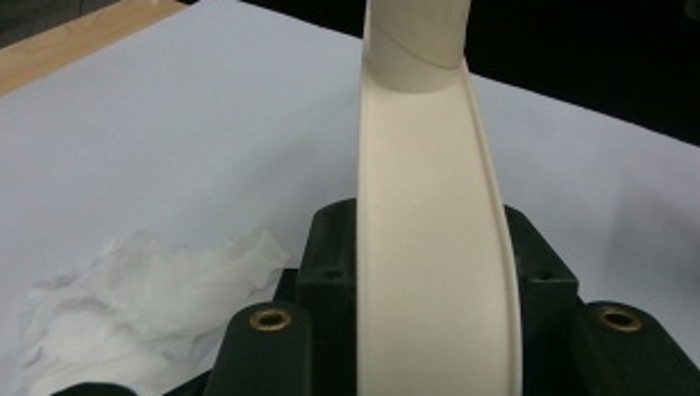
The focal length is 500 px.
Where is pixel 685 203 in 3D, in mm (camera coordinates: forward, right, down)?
(330, 232, 4)

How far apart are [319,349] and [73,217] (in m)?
0.254

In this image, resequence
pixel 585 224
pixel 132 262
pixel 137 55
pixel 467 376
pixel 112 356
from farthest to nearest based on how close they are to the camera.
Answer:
pixel 137 55, pixel 585 224, pixel 132 262, pixel 112 356, pixel 467 376

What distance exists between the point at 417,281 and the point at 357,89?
351 millimetres

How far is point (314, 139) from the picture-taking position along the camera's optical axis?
35.1 cm

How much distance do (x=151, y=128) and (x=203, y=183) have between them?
71 millimetres

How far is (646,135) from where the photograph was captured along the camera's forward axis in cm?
38.8

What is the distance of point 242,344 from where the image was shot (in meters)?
0.066

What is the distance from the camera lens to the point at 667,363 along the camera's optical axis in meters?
0.060

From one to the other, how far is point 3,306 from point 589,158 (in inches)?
14.68

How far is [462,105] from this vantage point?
0.087 meters

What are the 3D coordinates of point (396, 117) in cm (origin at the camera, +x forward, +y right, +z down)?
(8.5, 0.8, -1.4)

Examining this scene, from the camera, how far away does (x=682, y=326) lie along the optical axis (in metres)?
0.255

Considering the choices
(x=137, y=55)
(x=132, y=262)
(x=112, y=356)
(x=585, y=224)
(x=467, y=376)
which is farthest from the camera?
(x=137, y=55)

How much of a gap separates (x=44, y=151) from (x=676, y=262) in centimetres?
40.0

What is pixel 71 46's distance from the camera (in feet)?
1.516

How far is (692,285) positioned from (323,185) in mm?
228

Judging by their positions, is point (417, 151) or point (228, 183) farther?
point (228, 183)

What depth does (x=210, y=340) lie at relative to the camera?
0.224 metres

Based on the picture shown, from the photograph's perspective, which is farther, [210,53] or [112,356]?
[210,53]

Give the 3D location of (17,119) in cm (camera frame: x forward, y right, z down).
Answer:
(34.4, -22.5, -5.3)

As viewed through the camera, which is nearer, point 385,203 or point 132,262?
point 385,203

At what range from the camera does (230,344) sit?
66mm
